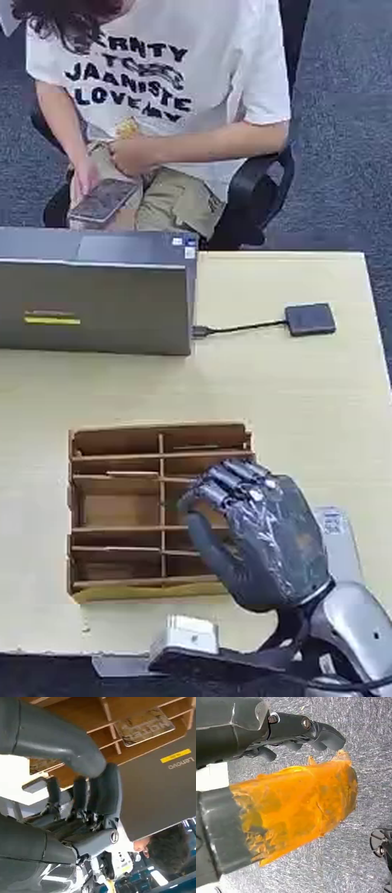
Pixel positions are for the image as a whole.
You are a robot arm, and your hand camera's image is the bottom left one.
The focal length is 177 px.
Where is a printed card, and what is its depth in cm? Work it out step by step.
Pixel: (144, 726)
Opposite edges: (119, 735), (167, 717)
Span in the image = √((167 − 119)² + (735 − 717)²) = 51 px
Actual span ≈ 5.6 cm
Distance from the camera = focal length × actual span ÷ span in the image = 177 × 5.6 ÷ 51 = 19.4 cm
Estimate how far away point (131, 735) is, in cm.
19.0
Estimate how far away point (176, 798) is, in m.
0.372
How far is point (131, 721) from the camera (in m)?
0.199
